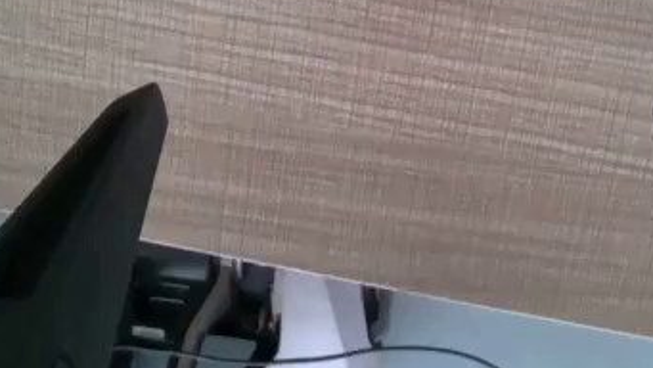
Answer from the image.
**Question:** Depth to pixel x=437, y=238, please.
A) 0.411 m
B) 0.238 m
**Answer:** B

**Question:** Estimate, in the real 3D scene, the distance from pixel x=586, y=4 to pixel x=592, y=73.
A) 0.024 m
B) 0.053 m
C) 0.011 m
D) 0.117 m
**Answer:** A

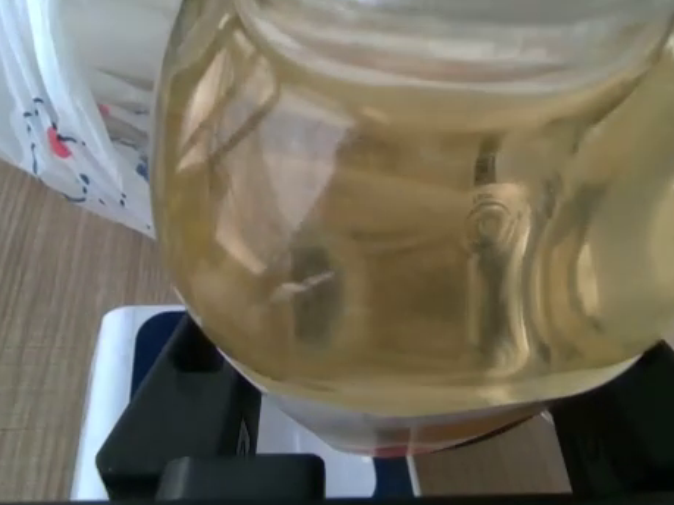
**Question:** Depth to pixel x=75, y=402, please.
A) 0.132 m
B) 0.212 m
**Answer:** B

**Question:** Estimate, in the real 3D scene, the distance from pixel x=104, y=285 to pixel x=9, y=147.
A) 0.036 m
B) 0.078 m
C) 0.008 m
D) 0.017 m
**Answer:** B

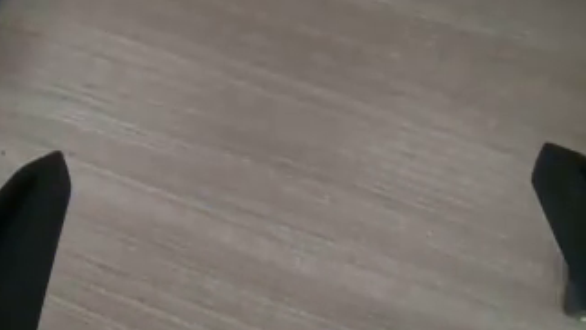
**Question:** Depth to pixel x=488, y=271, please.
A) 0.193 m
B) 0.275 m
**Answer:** B

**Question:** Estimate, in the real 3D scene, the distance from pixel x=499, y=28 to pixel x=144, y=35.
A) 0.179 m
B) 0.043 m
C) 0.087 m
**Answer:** A

